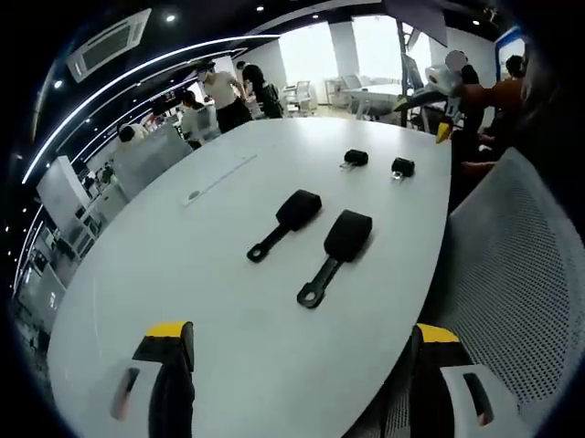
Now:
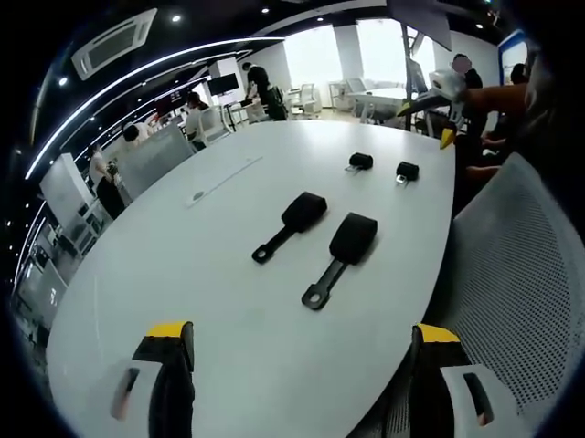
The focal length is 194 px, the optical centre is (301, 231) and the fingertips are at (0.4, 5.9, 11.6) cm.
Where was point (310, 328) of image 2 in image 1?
[306, 327]
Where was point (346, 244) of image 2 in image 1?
[341, 241]
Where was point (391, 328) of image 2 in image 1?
[387, 326]
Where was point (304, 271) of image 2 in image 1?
[299, 269]
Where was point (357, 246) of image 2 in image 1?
[352, 243]
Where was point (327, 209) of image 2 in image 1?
[322, 207]
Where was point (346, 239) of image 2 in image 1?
[341, 236]
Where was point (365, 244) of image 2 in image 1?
[359, 241]
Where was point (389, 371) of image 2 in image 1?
[387, 370]
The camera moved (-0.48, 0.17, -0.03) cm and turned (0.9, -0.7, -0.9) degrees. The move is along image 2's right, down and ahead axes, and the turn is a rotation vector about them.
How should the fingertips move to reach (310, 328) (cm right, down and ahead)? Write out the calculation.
In image 1: (306, 327)
Lens distortion: small
With the camera's turn undone = (306, 327) rotated by (-0.9, 0.7, 0.9) degrees = (307, 331)
Shift in x = 307 - 310 = -3 px, too small to triangulate
Estimated depth ≈ 21.2 cm
Right of the camera ≈ 1.0 cm
Down from the camera ≈ 11.6 cm
From the fingertips = (right, down, depth) - fingertips = (1.0, 11.6, 21.2) - (0.4, 5.9, 11.6) = (0.6, 5.7, 9.6) cm
Would the fingertips close on that exact spot? no
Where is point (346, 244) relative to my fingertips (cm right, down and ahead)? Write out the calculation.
In image 1: (341, 241)
Lens distortion: small
With the camera's turn undone = (341, 241) rotated by (-0.9, 0.7, 0.9) degrees = (343, 245)
Shift in x = 343 - 346 = -3 px, too small to triangulate
Estimated depth ≈ 25.7 cm
Right of the camera = (x - centre x) · depth / focal length = (346 - 301) · 25.7 / 194 = 6.0 cm
Down from the camera = (y - centre y) · depth / focal length = (244 - 231) · 25.7 / 194 = 1.7 cm
From the fingertips = (right, down, depth) - fingertips = (6.0, 1.7, 25.7) - (0.4, 5.9, 11.6) = (5.6, -4.2, 14.1) cm
Would the fingertips close on that exact spot? no
